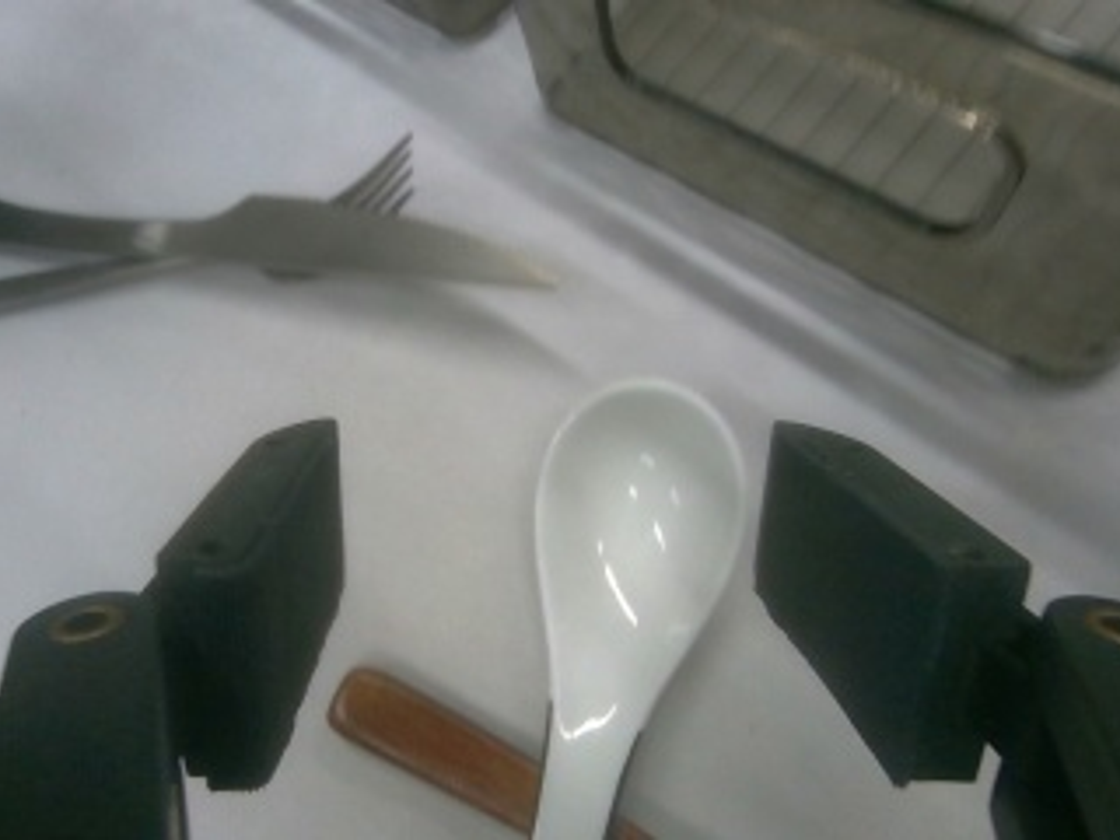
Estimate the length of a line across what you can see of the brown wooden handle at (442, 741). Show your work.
Actual size ≈ 1.5 cm
Edge pixels: (422, 779), (458, 715)
Apparent size = √((458 - 422)² + (779 - 715)²) = 73 px
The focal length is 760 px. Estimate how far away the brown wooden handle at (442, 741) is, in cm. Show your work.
Depth = focal length × actual size / apparent size = 760 × 1.5 / 73 = 15.6 cm
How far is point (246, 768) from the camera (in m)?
0.07
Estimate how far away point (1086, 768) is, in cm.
5.3
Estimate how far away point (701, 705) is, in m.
0.15
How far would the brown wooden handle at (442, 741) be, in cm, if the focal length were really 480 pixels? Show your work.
Depth = focal length × actual size / apparent size = 480 × 1.5 / 73 = 9.9 cm
